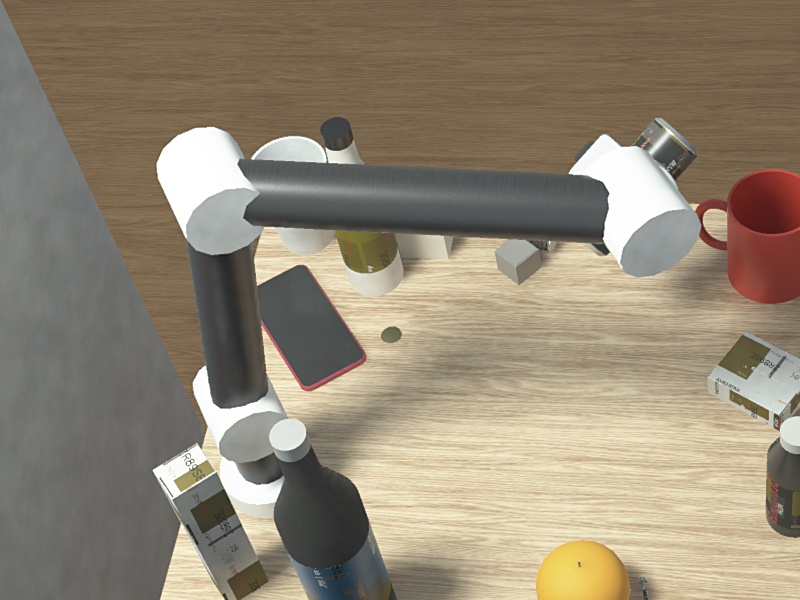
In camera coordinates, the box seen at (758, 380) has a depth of 5.1 ft.
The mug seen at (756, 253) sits 5.2 ft from the camera.
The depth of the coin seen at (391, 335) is 5.6 ft.
